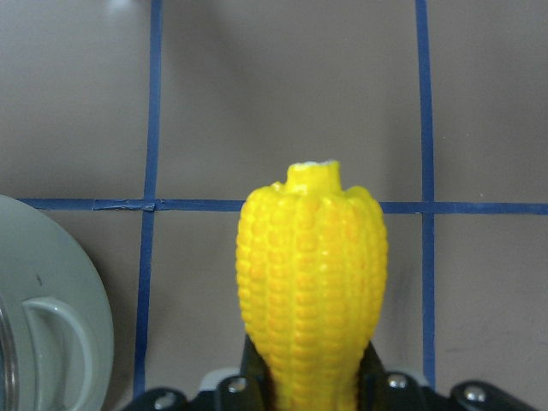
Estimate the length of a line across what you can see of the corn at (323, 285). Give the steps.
True span ≈ 5.0 cm
Opposite edges: (238, 285), (384, 285)
Span in the image = 384 − 238 = 146 px
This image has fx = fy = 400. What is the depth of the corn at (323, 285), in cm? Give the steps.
Depth = focal length × true span / span in the image = 400 × 5.0 / 146 = 13.7 cm
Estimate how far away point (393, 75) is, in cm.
34.7
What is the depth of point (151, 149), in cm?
35.1
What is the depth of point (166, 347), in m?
0.34
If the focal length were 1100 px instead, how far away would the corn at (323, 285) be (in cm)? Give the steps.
Depth = focal length × true span / span in the image = 1100 × 5.0 / 146 = 37.7 cm
